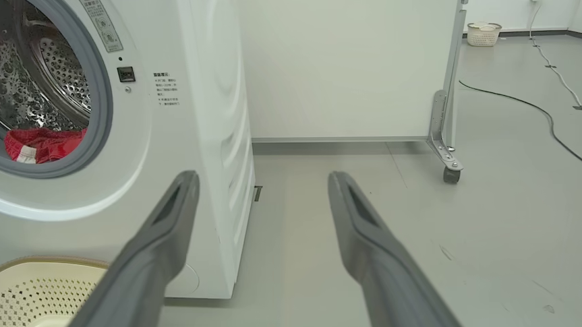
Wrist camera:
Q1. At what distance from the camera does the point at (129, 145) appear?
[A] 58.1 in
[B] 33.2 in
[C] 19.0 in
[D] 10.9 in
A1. C

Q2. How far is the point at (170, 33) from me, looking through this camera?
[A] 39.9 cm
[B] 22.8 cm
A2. A

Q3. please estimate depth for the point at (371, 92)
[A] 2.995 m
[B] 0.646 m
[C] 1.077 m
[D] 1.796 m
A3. C

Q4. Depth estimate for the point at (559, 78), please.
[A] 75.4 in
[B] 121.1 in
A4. A

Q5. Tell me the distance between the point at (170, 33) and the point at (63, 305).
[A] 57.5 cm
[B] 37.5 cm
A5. A

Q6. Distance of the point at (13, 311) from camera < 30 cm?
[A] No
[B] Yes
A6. A

